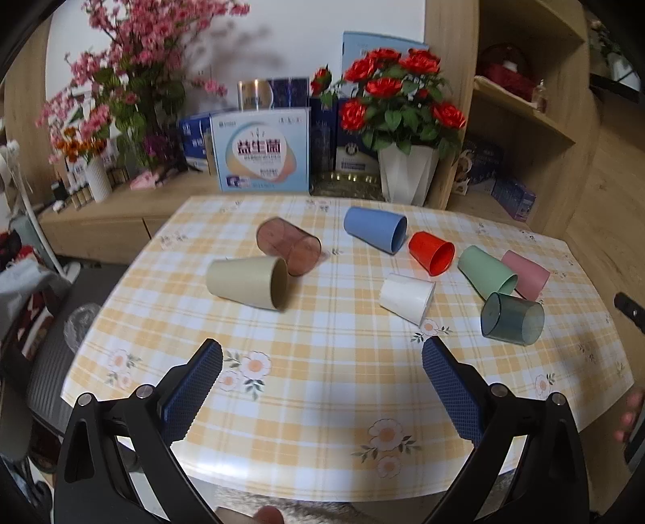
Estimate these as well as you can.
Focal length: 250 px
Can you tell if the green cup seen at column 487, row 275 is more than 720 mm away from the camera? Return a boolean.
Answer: False
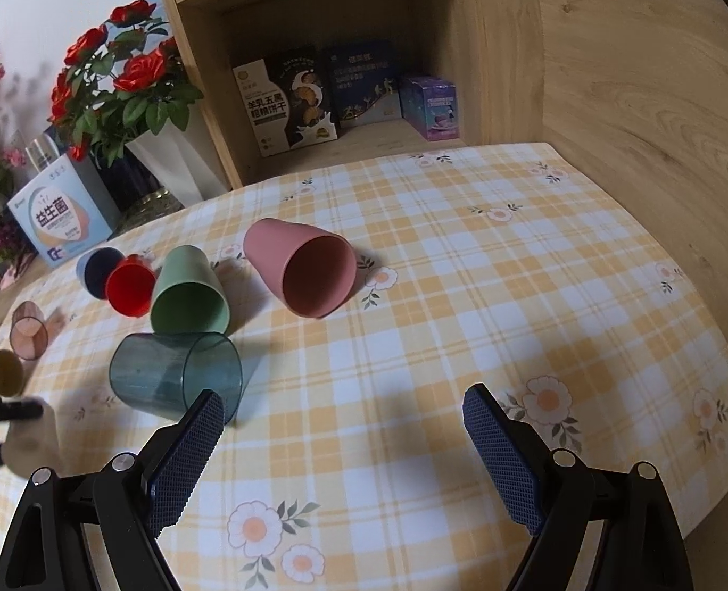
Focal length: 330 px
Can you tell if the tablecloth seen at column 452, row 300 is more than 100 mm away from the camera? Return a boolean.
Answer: True
